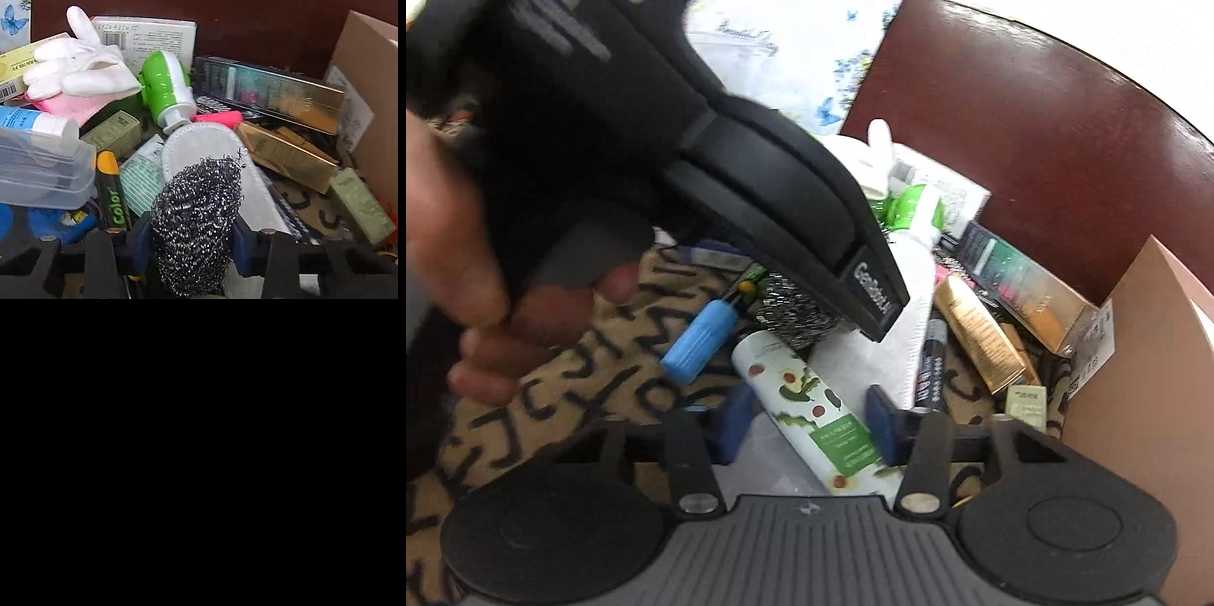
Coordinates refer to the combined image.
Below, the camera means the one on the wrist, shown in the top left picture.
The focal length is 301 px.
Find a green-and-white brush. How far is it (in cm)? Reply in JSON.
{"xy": [167, 87], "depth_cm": 22.6}
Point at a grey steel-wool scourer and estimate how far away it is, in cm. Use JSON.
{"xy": [195, 228], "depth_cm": 11.7}
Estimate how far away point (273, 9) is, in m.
0.28
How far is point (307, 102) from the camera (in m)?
0.23
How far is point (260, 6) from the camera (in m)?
0.28
